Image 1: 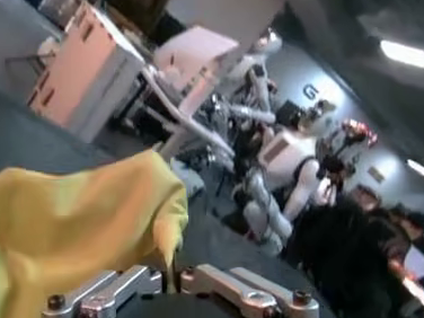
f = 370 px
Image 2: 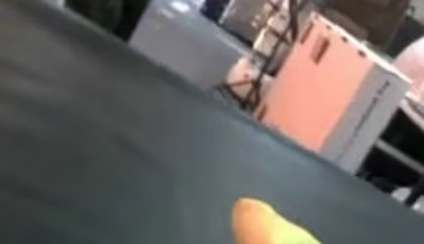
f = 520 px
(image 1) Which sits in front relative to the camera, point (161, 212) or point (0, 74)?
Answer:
point (161, 212)
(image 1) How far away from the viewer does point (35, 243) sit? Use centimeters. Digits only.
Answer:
25
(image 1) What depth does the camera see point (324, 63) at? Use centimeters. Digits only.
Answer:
809
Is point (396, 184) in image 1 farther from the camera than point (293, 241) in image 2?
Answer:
yes
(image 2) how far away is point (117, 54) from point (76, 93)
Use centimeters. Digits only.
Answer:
14
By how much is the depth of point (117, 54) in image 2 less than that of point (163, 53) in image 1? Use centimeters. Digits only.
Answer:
233
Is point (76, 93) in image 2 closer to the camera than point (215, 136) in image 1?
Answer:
yes
